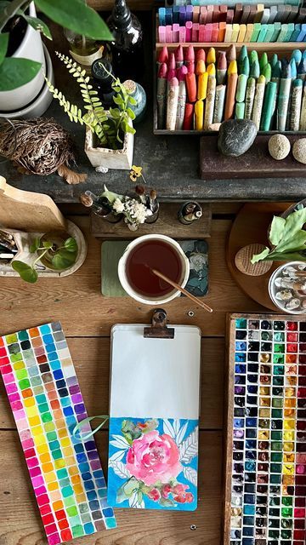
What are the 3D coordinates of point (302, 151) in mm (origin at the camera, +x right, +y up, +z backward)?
(242, 197, -876)

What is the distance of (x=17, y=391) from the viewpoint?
3.49 ft

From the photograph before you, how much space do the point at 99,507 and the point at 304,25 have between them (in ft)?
3.09

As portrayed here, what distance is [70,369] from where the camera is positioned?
1.07 m

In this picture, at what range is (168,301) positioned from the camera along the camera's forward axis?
1.00 metres

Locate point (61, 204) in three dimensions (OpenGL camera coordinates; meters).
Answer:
(-0.19, 0.14, -1.10)

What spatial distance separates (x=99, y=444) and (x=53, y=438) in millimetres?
89

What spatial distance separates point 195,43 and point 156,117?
13 centimetres

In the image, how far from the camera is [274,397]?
3.31ft

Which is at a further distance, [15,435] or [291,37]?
[15,435]

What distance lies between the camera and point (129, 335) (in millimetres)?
1062

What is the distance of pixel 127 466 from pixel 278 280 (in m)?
0.46

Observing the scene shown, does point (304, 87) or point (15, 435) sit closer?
point (304, 87)

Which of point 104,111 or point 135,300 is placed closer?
point 104,111

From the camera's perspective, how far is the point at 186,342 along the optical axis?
1053mm

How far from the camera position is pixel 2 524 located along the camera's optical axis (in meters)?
1.07

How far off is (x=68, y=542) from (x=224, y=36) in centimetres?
97

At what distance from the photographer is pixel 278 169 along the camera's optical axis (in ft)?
2.93

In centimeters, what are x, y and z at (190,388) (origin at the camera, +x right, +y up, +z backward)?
(7, -23, -105)

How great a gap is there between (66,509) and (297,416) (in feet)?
1.57

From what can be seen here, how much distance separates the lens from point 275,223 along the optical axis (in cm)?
89
